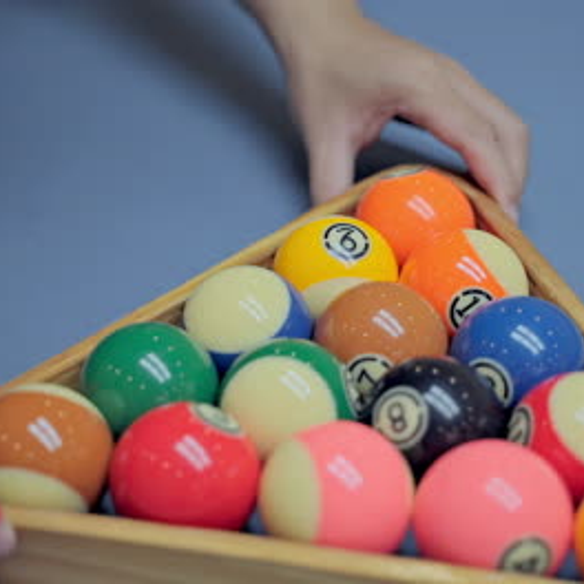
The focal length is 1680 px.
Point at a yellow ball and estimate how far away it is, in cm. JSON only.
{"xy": [335, 253], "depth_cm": 77.7}
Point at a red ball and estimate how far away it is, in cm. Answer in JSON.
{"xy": [186, 467], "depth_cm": 64.4}
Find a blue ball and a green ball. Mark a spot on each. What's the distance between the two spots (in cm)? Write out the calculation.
Blue ball: pixel (518, 346), depth ≈ 71.1 cm
Green ball: pixel (147, 372), depth ≈ 69.5 cm
Gap in the image plane ≈ 15.6 cm
Depth gap = 71.1 - 69.5 = 1.6 cm
Distance = sqrt(gap in the image plane^2 + depth gap^2) = sqrt(15.6^2 + 1.6^2) = 15.7 cm
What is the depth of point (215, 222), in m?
0.894
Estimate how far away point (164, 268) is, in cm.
86.3
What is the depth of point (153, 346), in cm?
70.2
